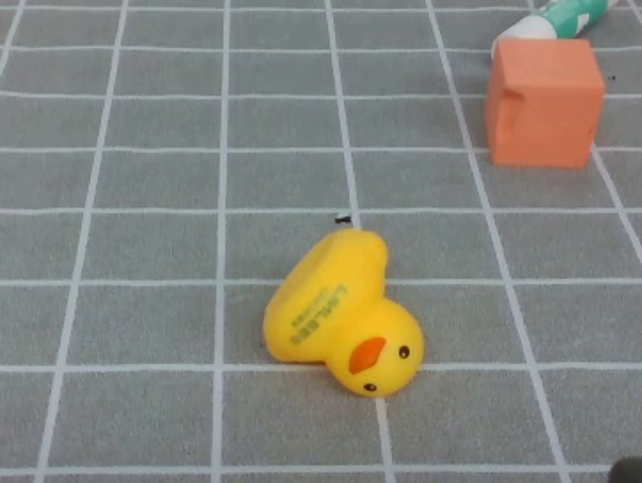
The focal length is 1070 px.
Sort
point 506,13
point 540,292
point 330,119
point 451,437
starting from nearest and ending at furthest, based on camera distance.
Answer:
point 451,437, point 540,292, point 330,119, point 506,13

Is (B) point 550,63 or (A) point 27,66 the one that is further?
(A) point 27,66

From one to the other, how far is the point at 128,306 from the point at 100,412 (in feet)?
0.15

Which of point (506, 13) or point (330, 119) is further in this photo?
point (506, 13)

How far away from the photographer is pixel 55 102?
0.45 meters

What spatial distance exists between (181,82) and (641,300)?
0.695 ft

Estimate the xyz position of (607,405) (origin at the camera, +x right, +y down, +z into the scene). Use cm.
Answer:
(8.6, 5.0, 32.8)

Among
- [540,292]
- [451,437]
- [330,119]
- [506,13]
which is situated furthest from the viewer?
[506,13]

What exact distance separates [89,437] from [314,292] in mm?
78

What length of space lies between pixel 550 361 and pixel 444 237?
0.219 feet

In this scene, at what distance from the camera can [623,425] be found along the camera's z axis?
1.056 ft

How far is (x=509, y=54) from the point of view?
420 millimetres

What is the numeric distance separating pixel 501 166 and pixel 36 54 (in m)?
0.21

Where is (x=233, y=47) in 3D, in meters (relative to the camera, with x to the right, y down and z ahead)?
(-0.040, -0.088, 0.488)

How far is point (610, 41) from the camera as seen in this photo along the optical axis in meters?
0.51

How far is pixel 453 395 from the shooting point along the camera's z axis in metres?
0.33

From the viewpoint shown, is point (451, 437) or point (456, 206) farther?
point (456, 206)

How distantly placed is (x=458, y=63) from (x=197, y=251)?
17.3 centimetres

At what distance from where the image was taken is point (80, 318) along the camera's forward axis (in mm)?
346

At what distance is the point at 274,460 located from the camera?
304mm

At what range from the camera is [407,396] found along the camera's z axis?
32.6 cm

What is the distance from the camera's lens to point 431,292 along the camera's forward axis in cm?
36.4

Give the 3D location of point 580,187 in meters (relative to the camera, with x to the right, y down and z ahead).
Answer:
(0.099, -0.021, 0.415)
